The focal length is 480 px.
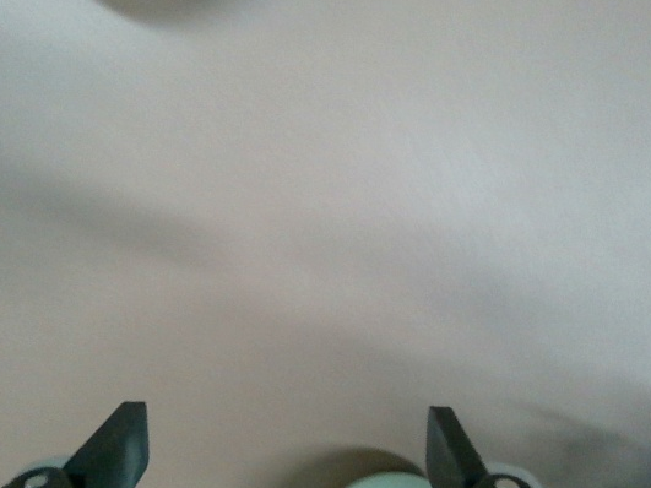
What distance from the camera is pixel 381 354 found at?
1.166ft

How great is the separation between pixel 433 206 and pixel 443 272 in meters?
0.050

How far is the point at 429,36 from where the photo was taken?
1.006 ft

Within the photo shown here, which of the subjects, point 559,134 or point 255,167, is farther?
point 559,134

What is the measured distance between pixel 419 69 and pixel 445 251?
0.126 metres

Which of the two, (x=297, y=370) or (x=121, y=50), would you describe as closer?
(x=121, y=50)

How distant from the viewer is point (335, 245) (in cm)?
33.0

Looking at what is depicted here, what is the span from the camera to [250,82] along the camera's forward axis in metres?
0.296

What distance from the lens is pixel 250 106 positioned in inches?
11.79

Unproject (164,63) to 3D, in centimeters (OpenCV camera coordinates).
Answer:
(-9.7, -10.9, 28.6)

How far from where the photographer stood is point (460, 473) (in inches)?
4.50

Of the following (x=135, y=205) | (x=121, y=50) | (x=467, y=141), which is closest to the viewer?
(x=121, y=50)

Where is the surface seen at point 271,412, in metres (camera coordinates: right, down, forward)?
(-0.040, 0.126, 0.353)

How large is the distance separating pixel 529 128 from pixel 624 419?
0.271 meters

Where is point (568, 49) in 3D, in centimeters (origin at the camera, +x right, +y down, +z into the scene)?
(16.4, -13.1, 32.3)

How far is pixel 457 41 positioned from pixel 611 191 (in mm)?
162

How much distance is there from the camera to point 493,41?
12.36 inches

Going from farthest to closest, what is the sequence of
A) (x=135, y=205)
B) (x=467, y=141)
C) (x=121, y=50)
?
1. (x=467, y=141)
2. (x=135, y=205)
3. (x=121, y=50)

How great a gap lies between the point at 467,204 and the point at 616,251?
131mm

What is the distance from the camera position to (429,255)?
0.342 m

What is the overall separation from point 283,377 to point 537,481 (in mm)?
248

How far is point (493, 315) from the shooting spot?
362mm

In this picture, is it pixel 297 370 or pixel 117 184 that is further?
pixel 297 370
